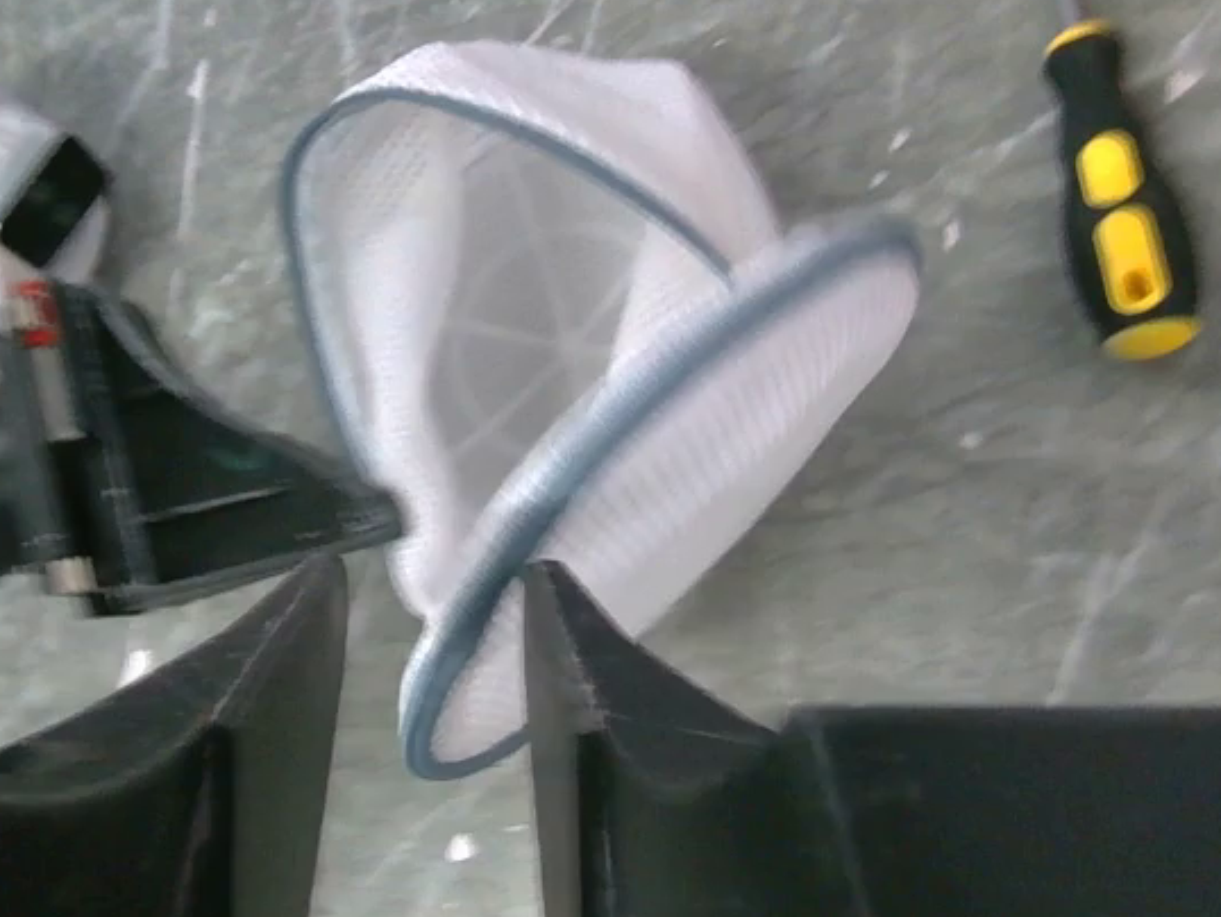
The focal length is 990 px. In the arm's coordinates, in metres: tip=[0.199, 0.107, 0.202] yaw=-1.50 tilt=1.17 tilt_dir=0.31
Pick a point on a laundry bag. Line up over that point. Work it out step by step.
Laundry bag: at (459, 173)
Going straight down, the gripper lands at: (757, 641)
Error right in the image ≈ -0.061 m
Error up in the image ≈ 0.140 m
Image right, in the arm's axes = (cos(yaw), sin(yaw)) = (cos(-1.50), sin(-1.50)) = (0.071, -0.997)
Image up, in the arm's axes = (-sin(yaw), cos(yaw)) = (0.997, 0.071)
Move = error right * image right + error up * image up = -0.061 * (0.071, -0.997) + 0.140 * (0.997, 0.071) = (0.135, 0.071) m
Target = tip + move = (0.199, 0.107) + (0.135, 0.071) = (0.334, 0.178) m
Length of the move = sqrt(0.135^2 + 0.071^2) = 0.153 m
Lined up already (within 0.02 m)? 0.153 >= 0.02, so no
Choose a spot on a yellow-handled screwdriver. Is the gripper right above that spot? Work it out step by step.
Yellow-handled screwdriver: at (1126, 237)
Going straight down, the gripper lands at: (757, 641)
Error right in the image ≈ 0.113 m
Error up in the image ≈ 0.103 m
Image right, in the arm's axes = (cos(yaw), sin(yaw)) = (cos(-1.50), sin(-1.50)) = (0.071, -0.997)
Image up, in the arm's axes = (-sin(yaw), cos(yaw)) = (0.997, 0.071)
Move = error right * image right + error up * image up = 0.113 * (0.071, -0.997) + 0.103 * (0.997, 0.071) = (0.111, -0.105) m
Target = tip + move = (0.199, 0.107) + (0.111, -0.105) = (0.310, 0.002) m
Length of the move = sqrt(0.111^2 + (-0.105)^2) = 0.153 m
Lined up (within 0.02 m)? 0.153 >= 0.02, so no
